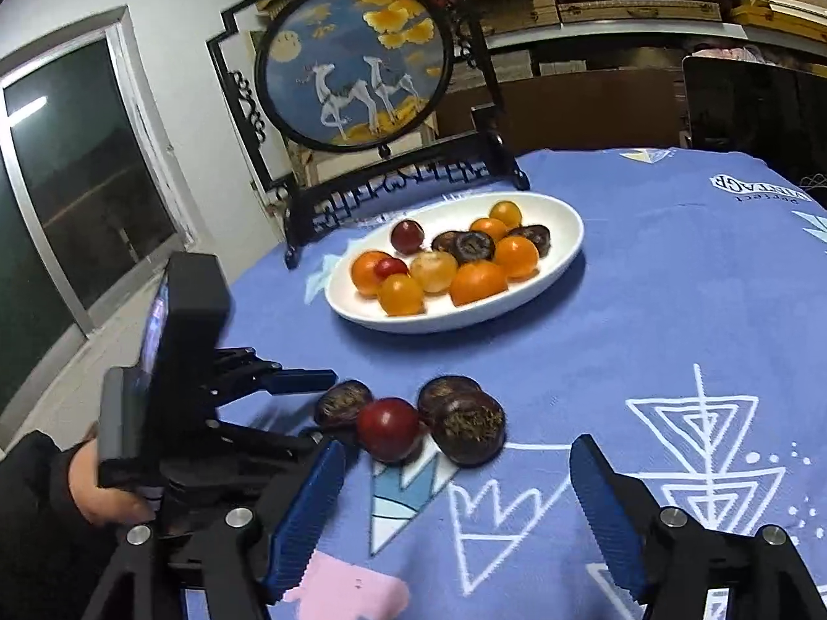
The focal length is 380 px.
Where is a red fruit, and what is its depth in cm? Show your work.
Pixel: (389, 428)
Edge pixels: (388, 398), (388, 463)
Apparent span = 463 - 398 = 65 px
True span: about 3.8 cm
Depth = focal length * true span / apparent span = 380 * 3.8 / 65 = 22.2 cm
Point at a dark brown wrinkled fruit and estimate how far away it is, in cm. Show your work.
Pixel: (468, 430)
Edge pixels: (449, 458), (492, 398)
Apparent span = sqrt((492 - 449)^2 + (458 - 398)^2) = 74 px
True span: about 4.0 cm
Depth = focal length * true span / apparent span = 380 * 4.0 / 74 = 20.5 cm
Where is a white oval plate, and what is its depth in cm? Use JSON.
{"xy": [450, 216], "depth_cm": 45.7}
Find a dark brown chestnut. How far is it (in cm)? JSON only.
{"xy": [337, 408], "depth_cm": 23.9}
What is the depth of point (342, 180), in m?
0.556
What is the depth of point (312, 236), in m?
0.598
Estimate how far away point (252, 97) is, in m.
0.446
